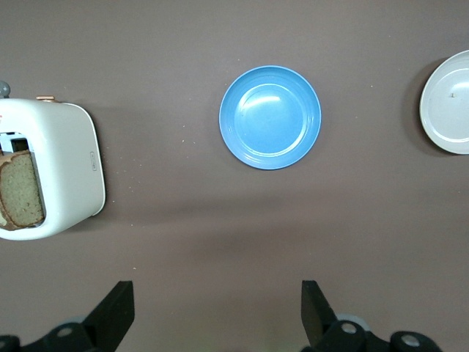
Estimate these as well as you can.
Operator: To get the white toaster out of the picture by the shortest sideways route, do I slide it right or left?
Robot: Left.
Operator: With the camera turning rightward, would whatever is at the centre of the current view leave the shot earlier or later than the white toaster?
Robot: Later.
